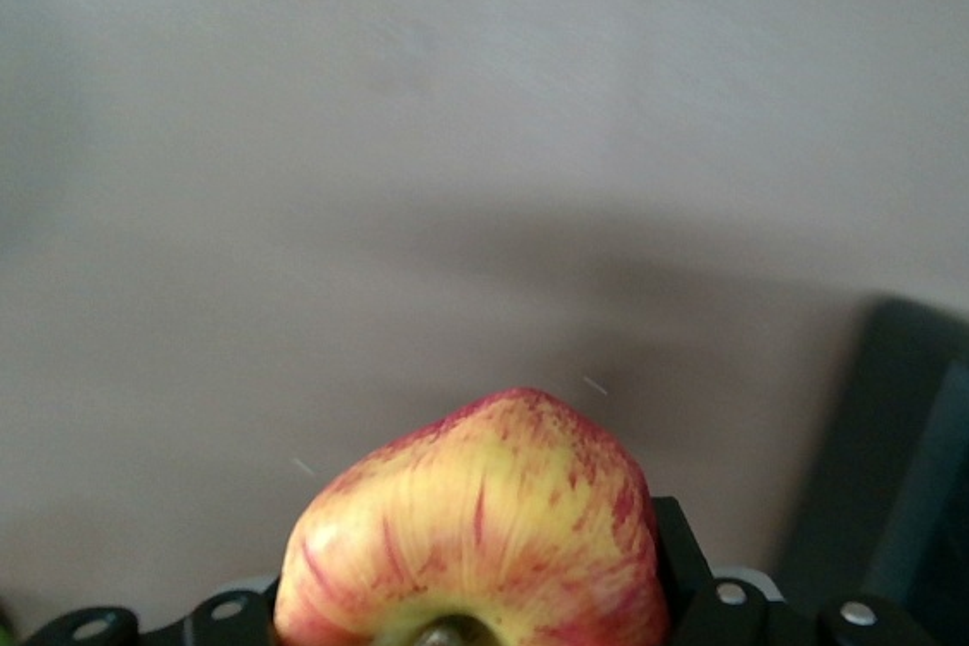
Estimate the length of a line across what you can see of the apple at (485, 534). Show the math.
Real size ≈ 6.2 cm
Endpoints: (291, 534), (655, 534)
Size in the image = 655 - 291 = 364 px
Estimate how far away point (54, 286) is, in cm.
30.5
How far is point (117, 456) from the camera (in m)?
0.322
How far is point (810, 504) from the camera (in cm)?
28.2
